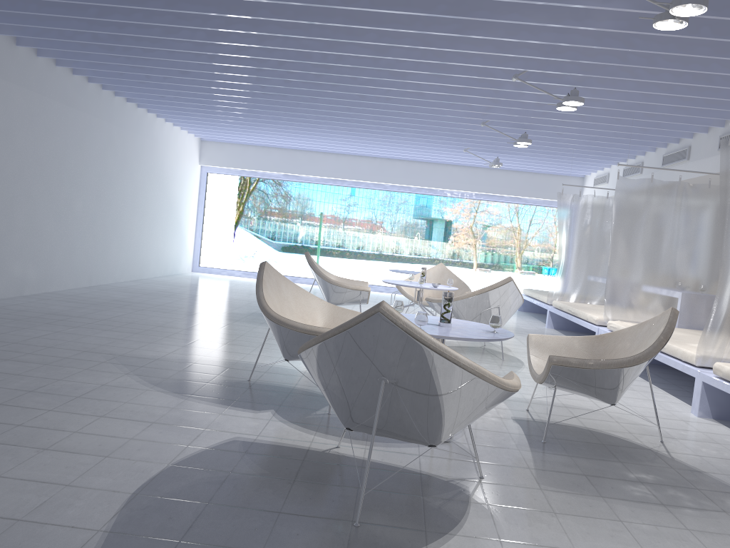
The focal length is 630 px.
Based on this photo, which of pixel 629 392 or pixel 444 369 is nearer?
pixel 444 369

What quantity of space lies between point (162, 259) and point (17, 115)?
14.4 ft

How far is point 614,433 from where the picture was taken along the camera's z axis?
3.62 m

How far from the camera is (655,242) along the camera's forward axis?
21.1 feet

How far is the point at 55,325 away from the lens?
5.16 meters

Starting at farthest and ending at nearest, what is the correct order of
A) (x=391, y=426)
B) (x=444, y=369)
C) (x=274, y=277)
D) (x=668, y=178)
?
(x=668, y=178) → (x=274, y=277) → (x=391, y=426) → (x=444, y=369)

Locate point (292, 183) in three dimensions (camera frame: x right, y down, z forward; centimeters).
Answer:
(-153, -191, 1340)

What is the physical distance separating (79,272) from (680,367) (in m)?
6.62

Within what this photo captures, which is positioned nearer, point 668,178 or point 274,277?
point 274,277

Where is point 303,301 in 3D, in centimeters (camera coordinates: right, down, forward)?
(-40, 18, 407)

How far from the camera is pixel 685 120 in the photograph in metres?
6.42

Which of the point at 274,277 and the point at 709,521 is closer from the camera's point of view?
the point at 709,521

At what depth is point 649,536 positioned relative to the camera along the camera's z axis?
2.28 meters

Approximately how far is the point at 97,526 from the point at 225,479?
55cm

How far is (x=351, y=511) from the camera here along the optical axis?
7.32 ft

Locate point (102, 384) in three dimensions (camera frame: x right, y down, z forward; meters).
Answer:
(-1.46, 0.62, 3.52)

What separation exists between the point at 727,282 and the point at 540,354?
1493 mm

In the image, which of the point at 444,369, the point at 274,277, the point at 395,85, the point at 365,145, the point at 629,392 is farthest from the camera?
the point at 365,145

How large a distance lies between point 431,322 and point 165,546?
6.48ft

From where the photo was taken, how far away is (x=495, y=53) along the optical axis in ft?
15.7

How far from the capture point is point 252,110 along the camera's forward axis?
8416 millimetres

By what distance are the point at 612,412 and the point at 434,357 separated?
251 cm

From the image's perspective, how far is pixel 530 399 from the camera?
12.9 feet
